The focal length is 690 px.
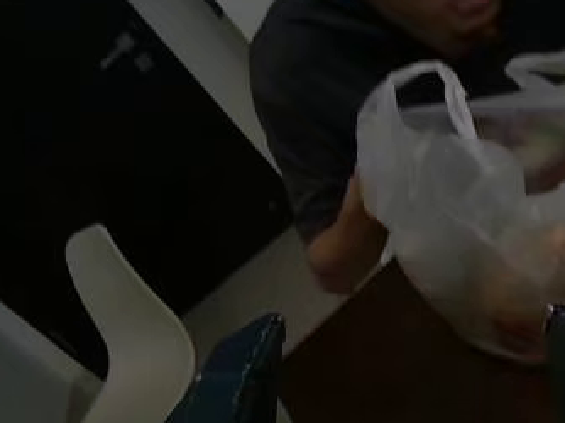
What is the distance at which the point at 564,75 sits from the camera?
1.481 ft

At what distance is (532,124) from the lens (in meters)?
0.448

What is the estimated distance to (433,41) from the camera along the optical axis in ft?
2.288

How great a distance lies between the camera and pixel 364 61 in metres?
0.759

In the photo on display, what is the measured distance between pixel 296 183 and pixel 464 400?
0.427 metres

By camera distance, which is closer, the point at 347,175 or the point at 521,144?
the point at 521,144

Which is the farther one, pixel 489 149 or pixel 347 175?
pixel 347 175

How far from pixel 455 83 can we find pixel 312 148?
1.118ft

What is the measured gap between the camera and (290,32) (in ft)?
2.537

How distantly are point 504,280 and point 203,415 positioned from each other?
0.326 meters

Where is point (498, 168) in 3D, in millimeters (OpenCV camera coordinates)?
(135, -27, 425)

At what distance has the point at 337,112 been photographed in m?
0.768

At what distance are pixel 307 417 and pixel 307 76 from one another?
15.33 inches

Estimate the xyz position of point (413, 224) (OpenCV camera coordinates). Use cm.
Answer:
(8.1, 0.8, 42.3)

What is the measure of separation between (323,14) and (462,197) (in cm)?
40.1

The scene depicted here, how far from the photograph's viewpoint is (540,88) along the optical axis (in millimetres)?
451

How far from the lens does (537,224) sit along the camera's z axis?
1.241 feet

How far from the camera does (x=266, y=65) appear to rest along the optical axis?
0.792 metres

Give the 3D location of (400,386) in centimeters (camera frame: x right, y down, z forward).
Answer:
(8.2, 12.3, 47.6)

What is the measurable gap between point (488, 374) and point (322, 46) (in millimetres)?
444
